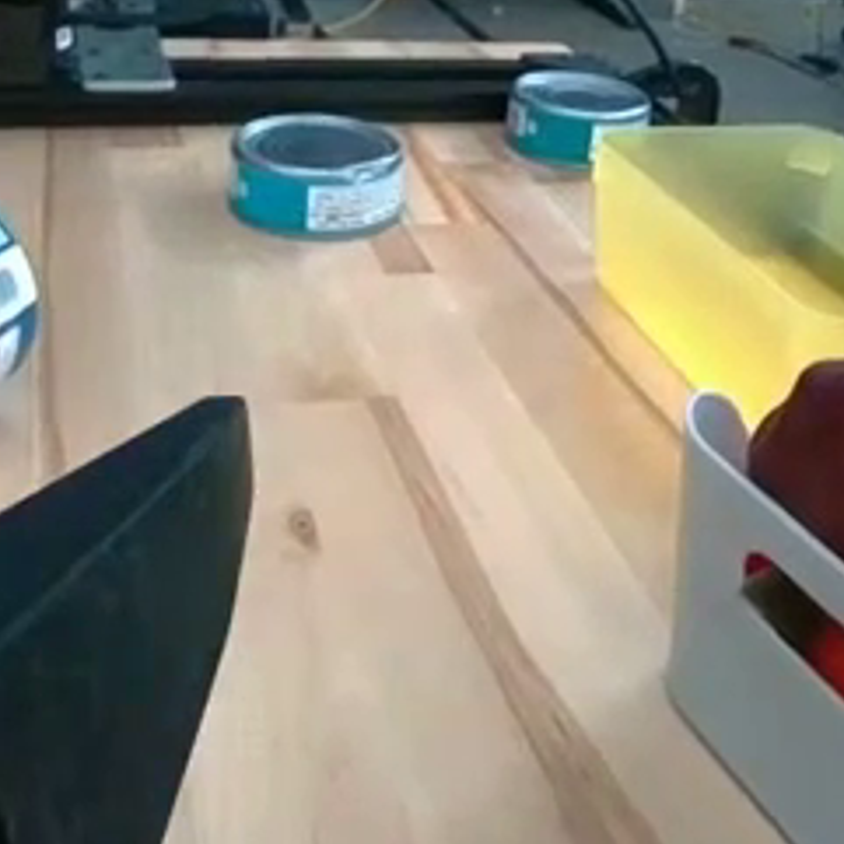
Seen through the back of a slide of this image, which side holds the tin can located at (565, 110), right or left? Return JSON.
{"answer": "left"}
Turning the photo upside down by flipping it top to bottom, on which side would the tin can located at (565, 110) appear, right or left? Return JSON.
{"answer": "right"}
